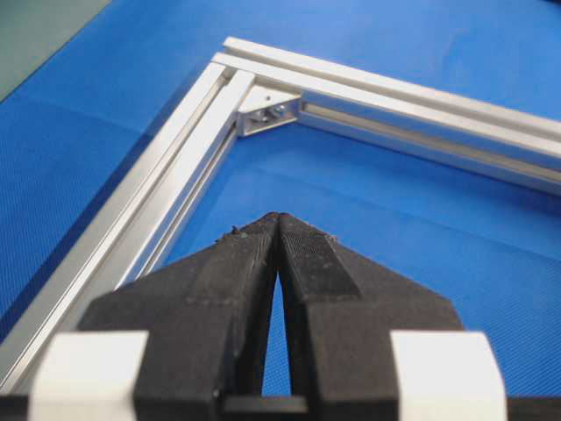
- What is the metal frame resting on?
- The metal frame is resting on a blue surface.
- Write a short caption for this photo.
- A dark gripper points toward the corner of a metal frame on a blue surface.
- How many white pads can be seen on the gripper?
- Two
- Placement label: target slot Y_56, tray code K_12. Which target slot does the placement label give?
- The label gives target slot Y_56.
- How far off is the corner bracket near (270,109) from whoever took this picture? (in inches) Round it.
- Roughly 13 in
